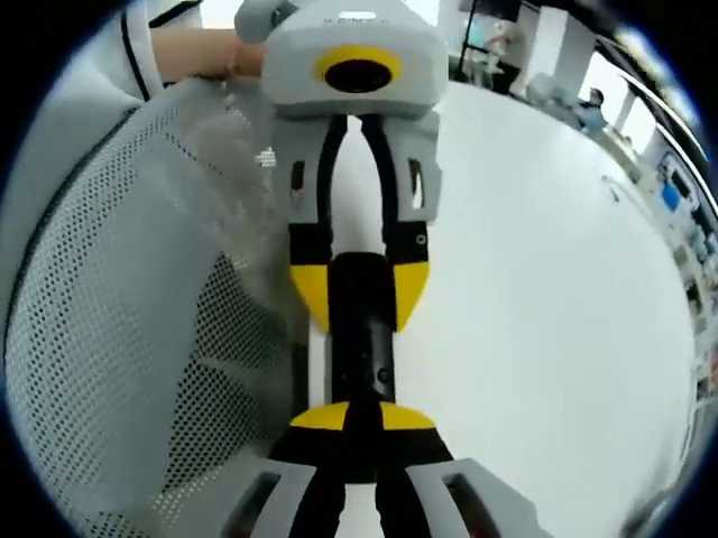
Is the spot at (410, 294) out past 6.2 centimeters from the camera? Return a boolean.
true
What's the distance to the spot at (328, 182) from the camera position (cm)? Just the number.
12.5
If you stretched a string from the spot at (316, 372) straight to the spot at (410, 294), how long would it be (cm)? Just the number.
7.5
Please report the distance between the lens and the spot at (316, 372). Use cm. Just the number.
14.2
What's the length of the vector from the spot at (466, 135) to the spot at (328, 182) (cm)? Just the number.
29.7
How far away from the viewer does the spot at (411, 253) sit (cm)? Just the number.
12.6
